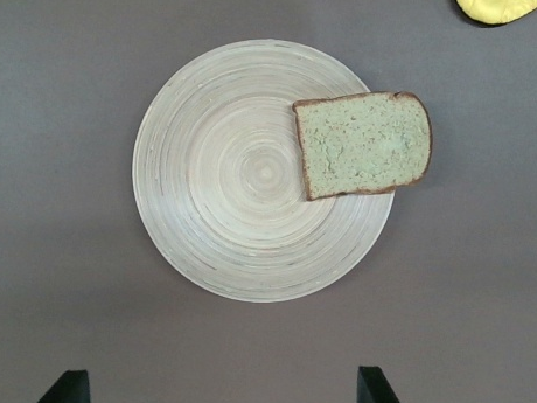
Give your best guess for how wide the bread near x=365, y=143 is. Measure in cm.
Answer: Just about 14.0 cm.
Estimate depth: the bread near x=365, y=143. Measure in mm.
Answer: Maybe 495 mm.
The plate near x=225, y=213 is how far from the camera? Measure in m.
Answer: Roughly 0.550 m.
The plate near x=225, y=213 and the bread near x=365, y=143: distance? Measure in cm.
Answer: That's roughly 18.3 cm.
